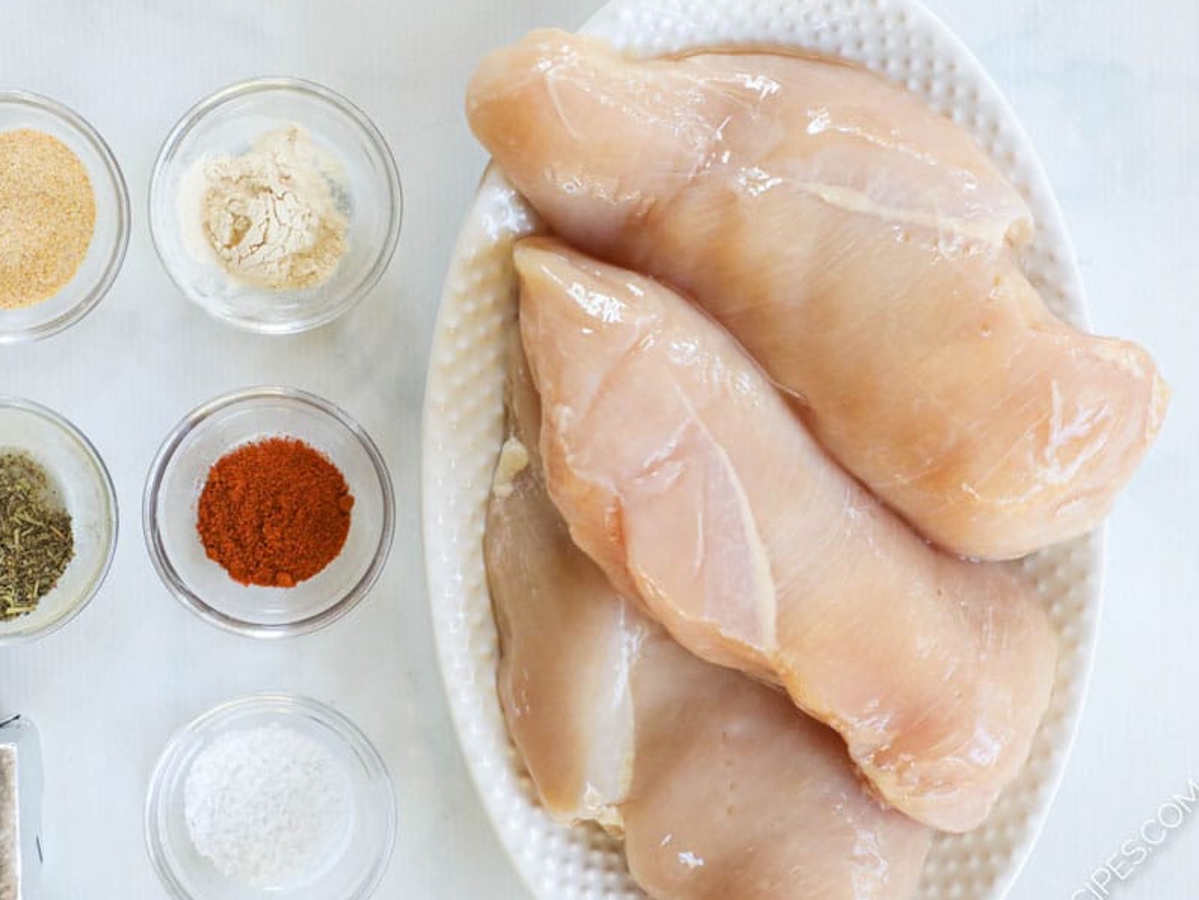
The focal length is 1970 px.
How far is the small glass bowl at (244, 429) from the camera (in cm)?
61.9
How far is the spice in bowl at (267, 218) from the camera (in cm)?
60.3
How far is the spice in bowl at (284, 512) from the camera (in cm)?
60.7
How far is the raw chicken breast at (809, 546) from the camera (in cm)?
55.7
